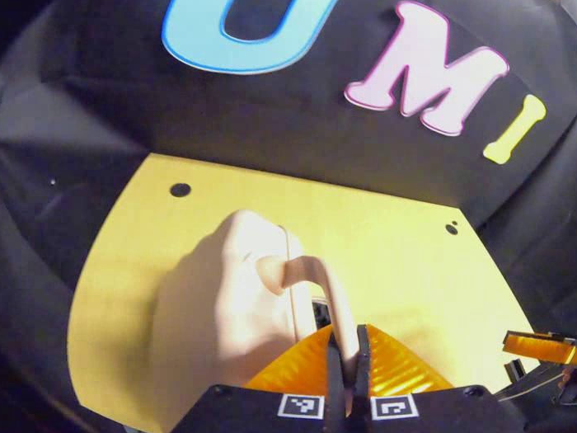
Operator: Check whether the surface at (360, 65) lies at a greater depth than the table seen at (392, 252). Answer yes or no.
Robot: No.
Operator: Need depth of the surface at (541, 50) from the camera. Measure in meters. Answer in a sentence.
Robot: It's about 0.311 meters away.
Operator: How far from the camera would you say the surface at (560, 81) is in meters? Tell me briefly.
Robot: Around 0.357 meters.
